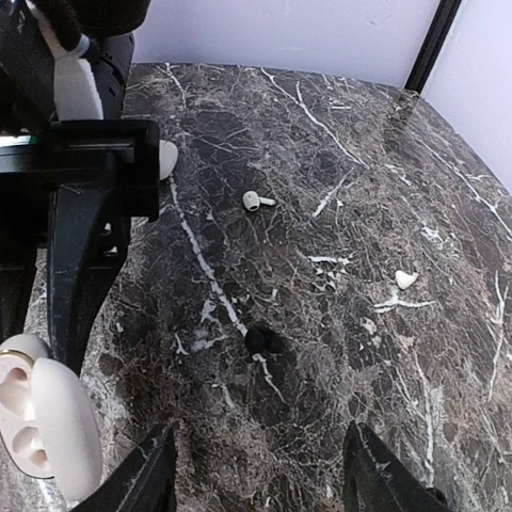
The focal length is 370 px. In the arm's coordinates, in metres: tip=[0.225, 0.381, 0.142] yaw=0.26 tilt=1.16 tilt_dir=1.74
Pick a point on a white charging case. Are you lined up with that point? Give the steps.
White charging case: pixel (45, 416)
Where the gripper would land if lowered straight down: (214, 480)
Gap right in the picture ≈ -0.062 m
Gap up in the picture ≈ 0.000 m
Picture right, in the arm's axes = (cos(yaw), sin(yaw)) = (cos(0.26), sin(0.26)) = (0.966, 0.257)
Picture up, in the arm's axes = (-sin(yaw), cos(yaw)) = (-0.257, 0.966)
Move = gap right · picture right + gap up · picture up = -0.062 · (0.966, 0.257) + 0.000 · (-0.257, 0.966) = (-0.060, -0.016) m
Target = tip + move = (0.225, 0.381) + (-0.060, -0.016) = (0.165, 0.365) m
Distance to move = √((-0.060)² + (-0.016)²) = 0.062 m
Lined up (within 0.02 m)? 0.062 ≥ 0.02, so no
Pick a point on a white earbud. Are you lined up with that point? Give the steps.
White earbud: pixel (253, 202)
Where the gripper would land if lowered straight down: (214, 480)
Gap right in the picture ≈ 0.018 m
Gap up in the picture ≈ 0.236 m
Picture right, in the arm's axes = (cos(yaw), sin(yaw)) = (cos(0.26), sin(0.26)) = (0.966, 0.257)
Picture up, in the arm's axes = (-sin(yaw), cos(yaw)) = (-0.257, 0.966)
Move = gap right · picture right + gap up · picture up = 0.018 · (0.966, 0.257) + 0.236 · (-0.257, 0.966) = (-0.043, 0.233) m
Target = tip + move = (0.225, 0.381) + (-0.043, 0.233) = (0.182, 0.614) m
Distance to move = √((-0.043)² + 0.233²) = 0.237 m
Lined up (within 0.02 m)? 0.237 ≥ 0.02, so no
